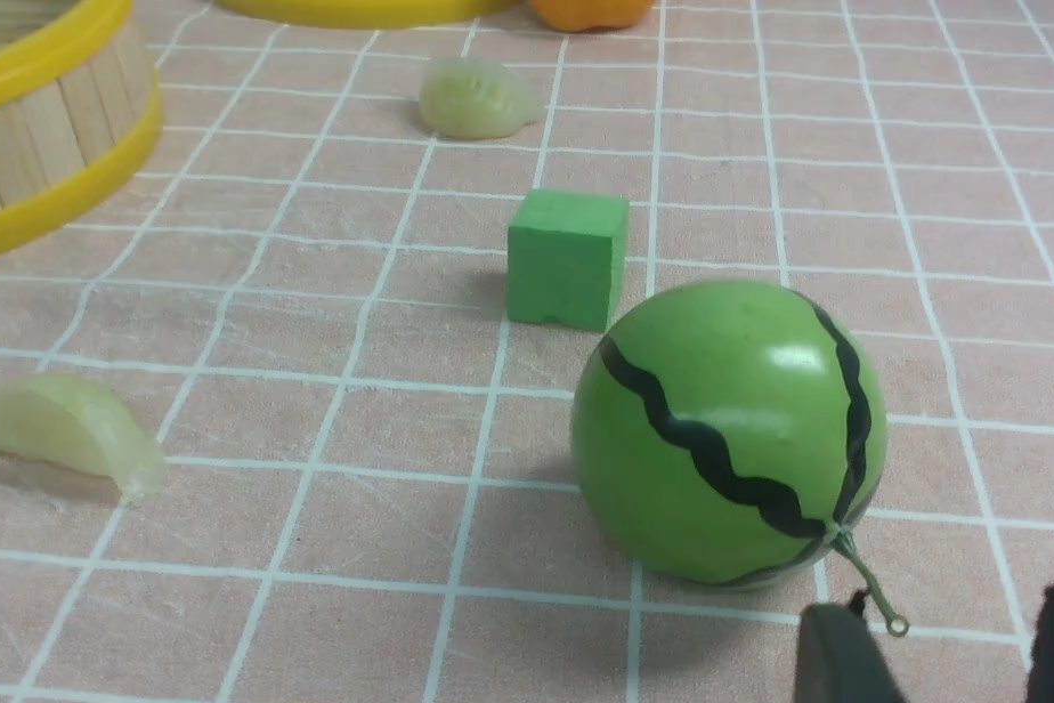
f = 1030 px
What gripper opening do I need for the green ball? A rough figure will do.
3 inches
Estimate how far from the lens the green ball is. A rough figure will do.
9 inches
